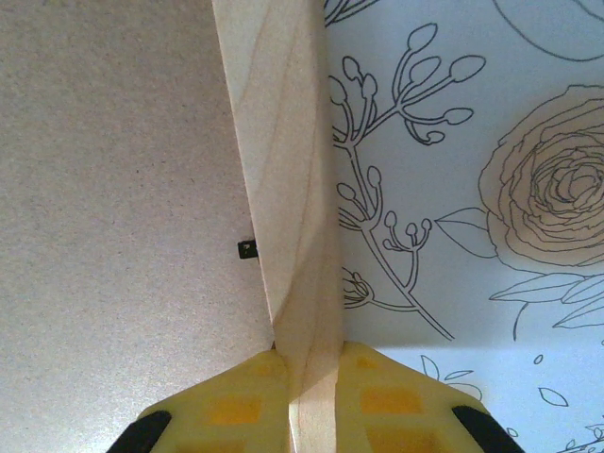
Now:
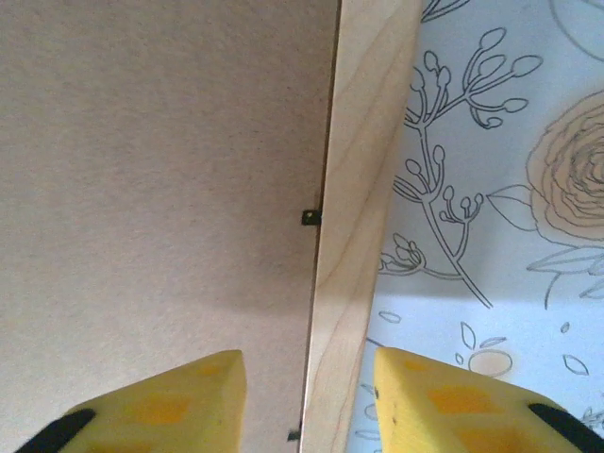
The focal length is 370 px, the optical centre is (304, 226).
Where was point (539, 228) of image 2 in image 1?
[499, 255]
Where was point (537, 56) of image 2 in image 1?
[479, 55]
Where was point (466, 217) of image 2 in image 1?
[414, 245]
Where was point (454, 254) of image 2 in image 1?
[405, 284]
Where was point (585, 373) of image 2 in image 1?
[565, 405]
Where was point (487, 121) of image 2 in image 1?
[426, 136]
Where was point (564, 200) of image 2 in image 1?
[527, 223]
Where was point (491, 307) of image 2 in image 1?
[452, 339]
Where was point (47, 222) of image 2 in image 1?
out of view
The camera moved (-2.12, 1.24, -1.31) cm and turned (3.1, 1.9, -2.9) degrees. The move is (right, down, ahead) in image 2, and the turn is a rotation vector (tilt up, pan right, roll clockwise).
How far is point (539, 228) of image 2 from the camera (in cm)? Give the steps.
Match in image 1: (499, 255)
Lens distortion: small
Corrected for the turn = (499, 255) rotated by (-3.1, -1.9, 2.9) degrees = (483, 284)
Parallax in x = 483 − 539 = -56 px
Pixels from centre = 483 − 304 = 179 px
Depth = (focal length × move right − pixels from centre × move ahead) / parallax = (370 × (-2.12) − 179 × (-1.31)) / (-56) = (-784.4 − (-234.49)) / (-56) = -549.91 / (-56) = 9.8 cm
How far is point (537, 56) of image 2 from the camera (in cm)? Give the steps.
Match in image 1: (479, 55)
Lens distortion: small
Corrected for the turn = (479, 55) rotated by (-3.1, -1.9, 2.9) degrees = (468, 89)
Parallax in x = 468 − 537 = -69 px
Pixels from centre = 468 − 304 = 164 px
Depth = (focal length × move right − pixels from centre × move ahead) / parallax = (370 × (-2.12) − 164 × (-1.31)) / (-69) = (-784.4 − (-214.84)) / (-69) = -569.56 / (-69) = 8.3 cm
